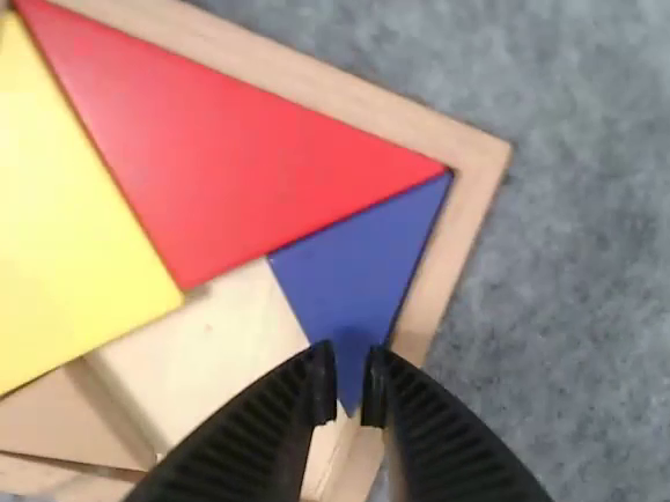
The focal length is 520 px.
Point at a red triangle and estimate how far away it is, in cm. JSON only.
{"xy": [229, 172], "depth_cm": 11.9}
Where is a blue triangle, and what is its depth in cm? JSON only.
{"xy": [343, 277], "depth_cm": 13.1}
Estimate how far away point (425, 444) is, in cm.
9.4
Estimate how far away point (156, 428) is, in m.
0.137
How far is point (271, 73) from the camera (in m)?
0.116
